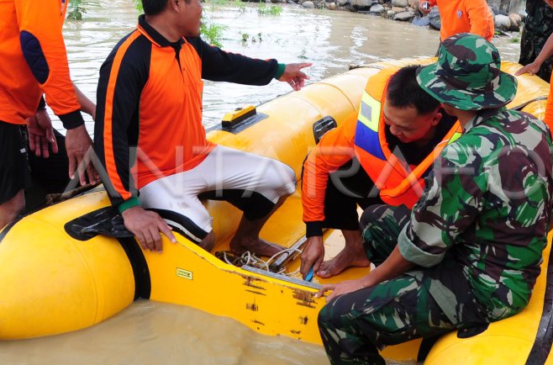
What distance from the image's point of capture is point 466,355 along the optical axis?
2.32 m

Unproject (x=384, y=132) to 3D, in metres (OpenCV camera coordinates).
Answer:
(0.44, -0.20, 2.83)

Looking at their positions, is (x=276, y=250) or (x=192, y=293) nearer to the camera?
(x=192, y=293)

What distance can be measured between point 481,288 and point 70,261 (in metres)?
1.66

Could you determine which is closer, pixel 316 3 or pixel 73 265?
pixel 73 265

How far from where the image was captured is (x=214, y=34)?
904 cm

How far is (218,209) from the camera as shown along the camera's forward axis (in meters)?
3.72

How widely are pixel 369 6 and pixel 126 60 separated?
45.6 feet

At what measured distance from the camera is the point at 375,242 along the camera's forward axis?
2.88 meters

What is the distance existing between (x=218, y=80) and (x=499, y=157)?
194 centimetres

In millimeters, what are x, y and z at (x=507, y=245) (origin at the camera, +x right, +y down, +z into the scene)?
(777, 215, 2312)

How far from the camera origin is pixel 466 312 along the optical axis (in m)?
2.39

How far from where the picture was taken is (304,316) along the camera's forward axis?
2893mm

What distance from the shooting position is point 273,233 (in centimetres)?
407

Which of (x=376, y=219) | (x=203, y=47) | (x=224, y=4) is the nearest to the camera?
(x=376, y=219)

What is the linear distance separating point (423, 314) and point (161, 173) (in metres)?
1.43

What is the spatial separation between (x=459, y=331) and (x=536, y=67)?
3735 mm

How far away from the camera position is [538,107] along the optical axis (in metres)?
4.38

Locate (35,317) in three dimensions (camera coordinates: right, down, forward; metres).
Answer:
(-0.93, 0.53, 2.91)

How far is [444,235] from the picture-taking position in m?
2.26

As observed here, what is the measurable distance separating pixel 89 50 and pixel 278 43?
9.84 feet

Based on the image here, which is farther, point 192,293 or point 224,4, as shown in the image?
point 224,4

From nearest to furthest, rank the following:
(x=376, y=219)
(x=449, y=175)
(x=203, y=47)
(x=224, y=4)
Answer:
(x=449, y=175), (x=376, y=219), (x=203, y=47), (x=224, y=4)
